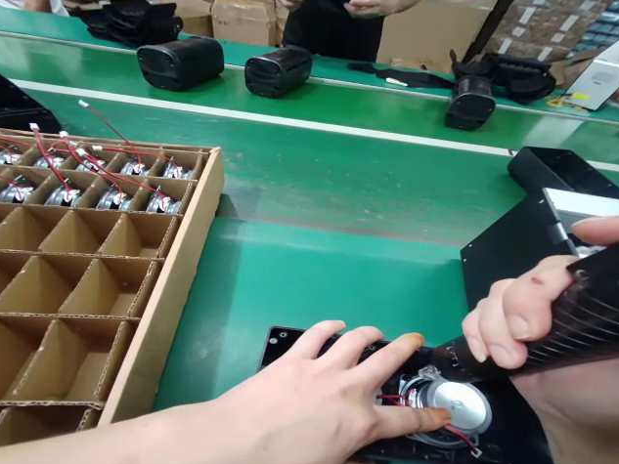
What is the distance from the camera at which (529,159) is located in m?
0.585

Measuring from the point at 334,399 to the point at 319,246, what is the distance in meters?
0.254

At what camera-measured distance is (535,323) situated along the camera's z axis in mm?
118

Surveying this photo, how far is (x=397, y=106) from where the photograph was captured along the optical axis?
35.85 inches

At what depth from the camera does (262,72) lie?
0.772 meters

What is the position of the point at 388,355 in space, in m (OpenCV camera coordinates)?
(0.053, 0.109, 0.190)

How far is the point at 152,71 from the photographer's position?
0.742 meters

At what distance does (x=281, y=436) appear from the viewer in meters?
0.130

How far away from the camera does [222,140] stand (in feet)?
2.012

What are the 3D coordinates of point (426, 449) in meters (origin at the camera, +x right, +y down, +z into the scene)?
(0.087, 0.212, 0.196)

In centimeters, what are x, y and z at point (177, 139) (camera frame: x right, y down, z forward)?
(-23.9, -21.8, 59.5)

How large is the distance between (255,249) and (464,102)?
72.7 centimetres

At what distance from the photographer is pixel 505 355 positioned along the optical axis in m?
0.127

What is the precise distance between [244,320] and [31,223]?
0.802ft

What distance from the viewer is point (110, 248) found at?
0.937 ft
